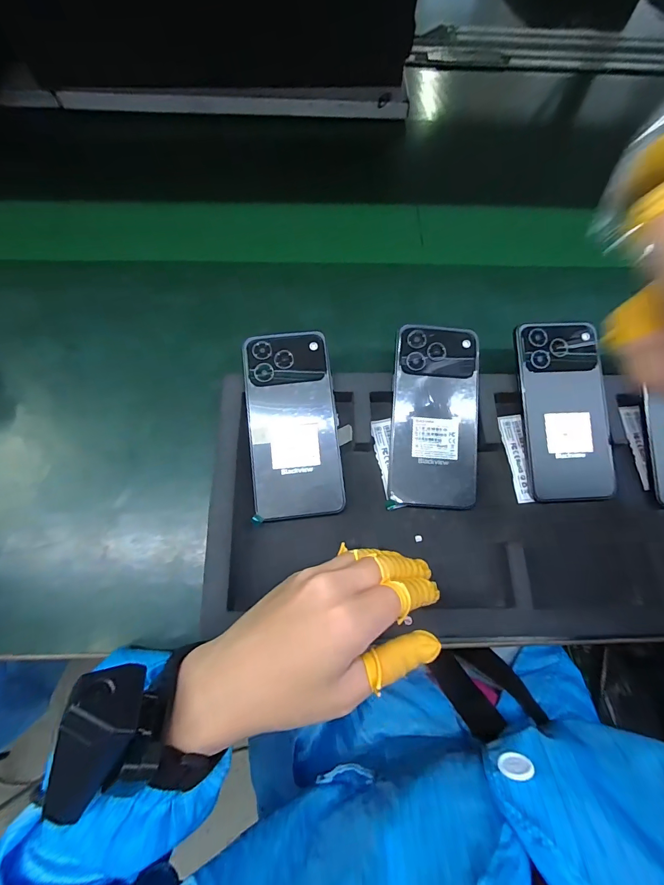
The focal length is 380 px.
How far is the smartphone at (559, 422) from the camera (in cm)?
33.9
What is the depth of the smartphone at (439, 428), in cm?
33.5
